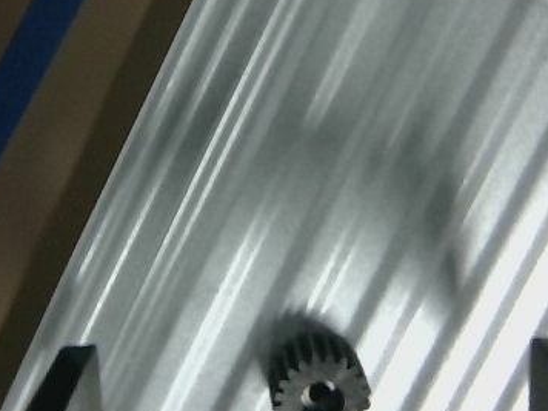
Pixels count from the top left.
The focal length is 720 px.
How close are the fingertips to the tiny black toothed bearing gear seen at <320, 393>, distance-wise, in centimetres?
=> 0.8
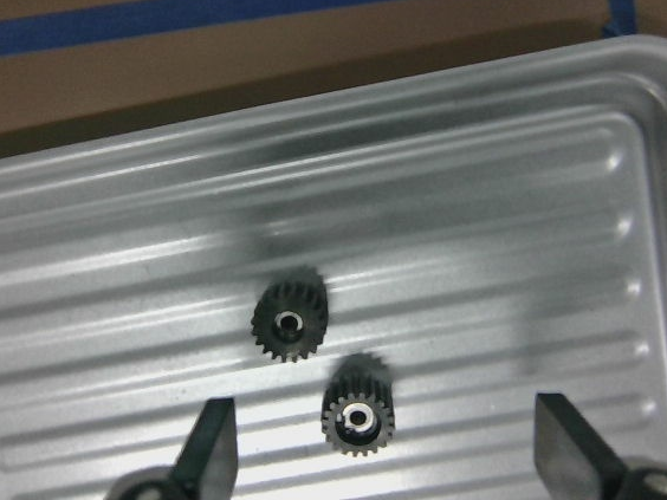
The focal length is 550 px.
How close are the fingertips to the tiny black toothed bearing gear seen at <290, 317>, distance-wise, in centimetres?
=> 3.9
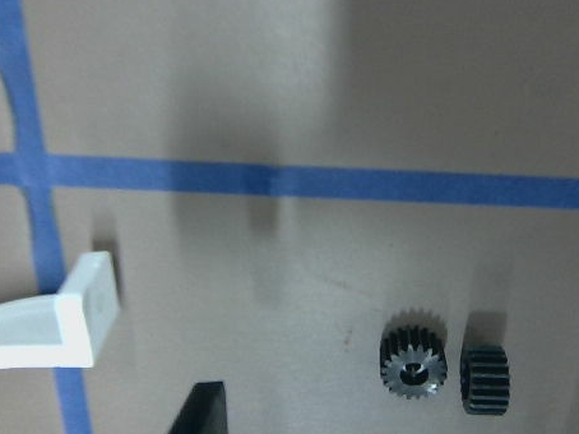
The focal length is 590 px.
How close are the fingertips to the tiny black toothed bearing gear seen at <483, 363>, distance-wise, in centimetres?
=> 3.9
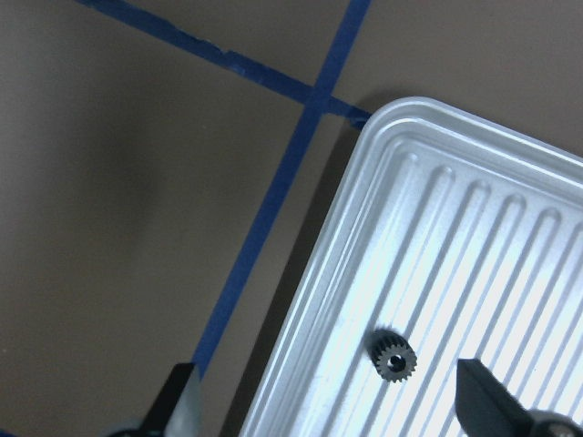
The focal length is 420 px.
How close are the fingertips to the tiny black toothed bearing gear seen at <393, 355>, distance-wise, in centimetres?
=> 6.7
